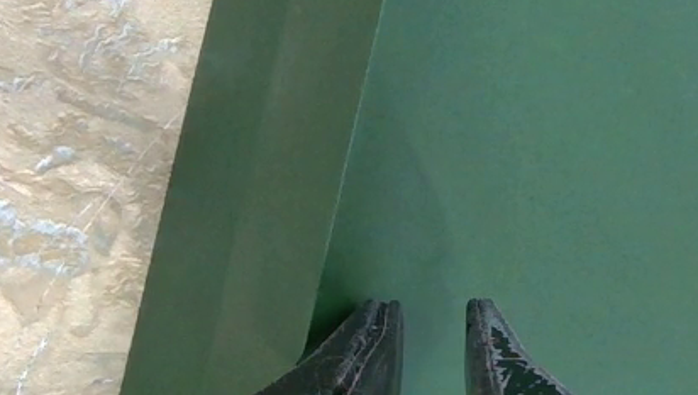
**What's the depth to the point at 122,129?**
Looks like 8 inches.

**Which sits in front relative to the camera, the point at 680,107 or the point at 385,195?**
That would be the point at 385,195.

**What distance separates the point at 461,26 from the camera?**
Estimated at 6 inches.

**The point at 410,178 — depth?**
Close to 5 inches.

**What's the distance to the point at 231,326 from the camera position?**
About 6 inches from the camera.

